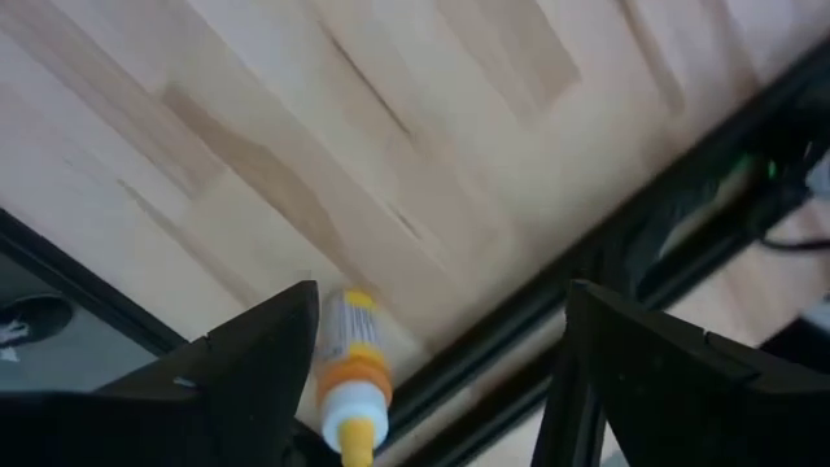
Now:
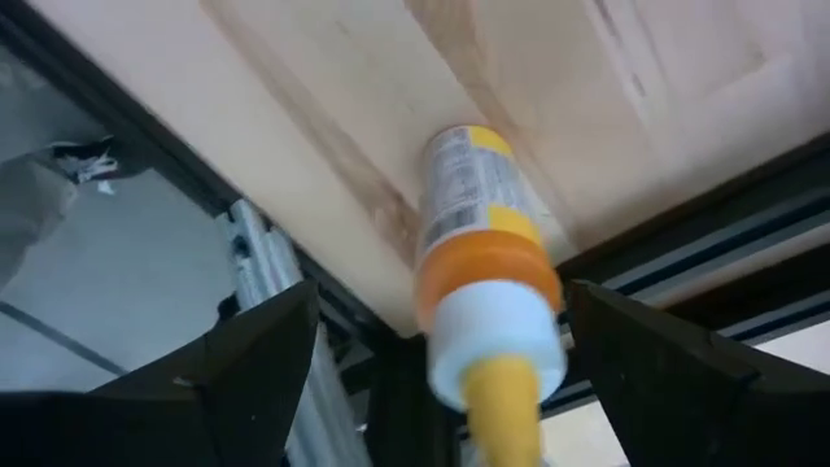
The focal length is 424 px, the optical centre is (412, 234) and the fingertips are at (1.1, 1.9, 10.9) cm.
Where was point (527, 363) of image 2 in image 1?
[369, 424]
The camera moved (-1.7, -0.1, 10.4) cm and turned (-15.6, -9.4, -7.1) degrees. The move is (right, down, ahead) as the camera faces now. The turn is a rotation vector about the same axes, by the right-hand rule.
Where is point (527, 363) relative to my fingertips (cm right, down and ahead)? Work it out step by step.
Match in image 1: (369, 424)
Lens distortion: small
With the camera's turn undone = (369, 424) rotated by (15.6, 9.4, 7.1) degrees = (425, 295)
Shift in x = 425 − 527 = -102 px
Pixels from centre = 425 − 412 = 13 px
Depth = (focal length × move right − pixels from centre × move ahead) ÷ shift = (424 × (-1.7) − 13 × 10.4) ÷ (-102) = (-720.8 − 135.2) ÷ (-102) = -856 ÷ (-102) = 8.4 cm
Right of the camera = (x − centre x) × depth ÷ focal length = (527 − 412) × 8.4 ÷ 424 = 2.3 cm
Down from the camera = (y − centre y) × depth ÷ focal length = (363 − 234) × 8.4 ÷ 424 = 2.6 cm
Offset = (right, down, depth) − fingertips = (2.3, 2.6, 8.4) − (1.1, 1.9, 10.9) = (1.2, 0.7, -2.5) cm
If I closed now, would that point be between the fingertips? maybe
